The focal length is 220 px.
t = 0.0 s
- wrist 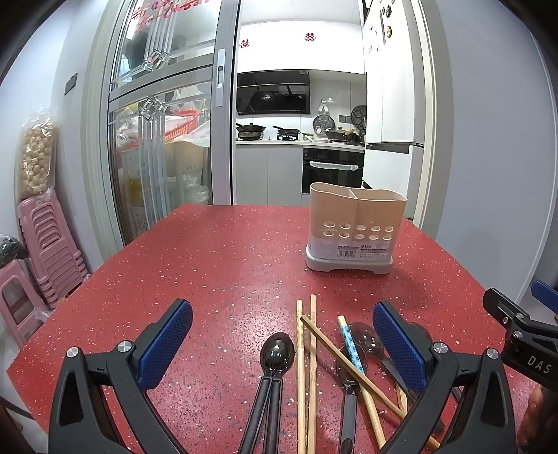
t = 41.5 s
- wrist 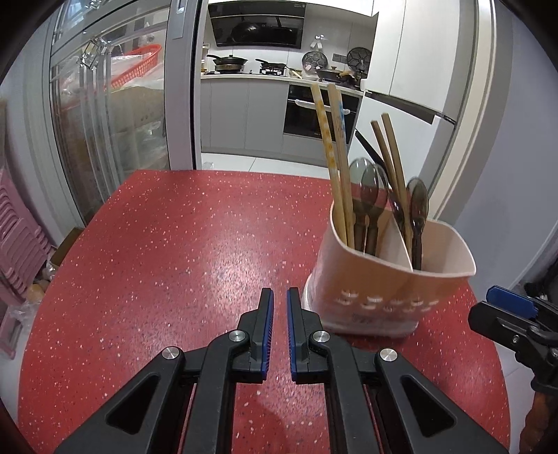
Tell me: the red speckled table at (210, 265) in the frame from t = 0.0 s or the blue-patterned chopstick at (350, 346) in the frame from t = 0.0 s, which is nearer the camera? The blue-patterned chopstick, I think.
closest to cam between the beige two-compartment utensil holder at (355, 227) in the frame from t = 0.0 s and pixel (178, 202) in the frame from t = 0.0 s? The beige two-compartment utensil holder at (355, 227) in the frame from t = 0.0 s, it seems.
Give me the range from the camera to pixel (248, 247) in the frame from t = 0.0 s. Maybe 423 mm.
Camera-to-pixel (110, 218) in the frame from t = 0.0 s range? I'd say 836 mm.
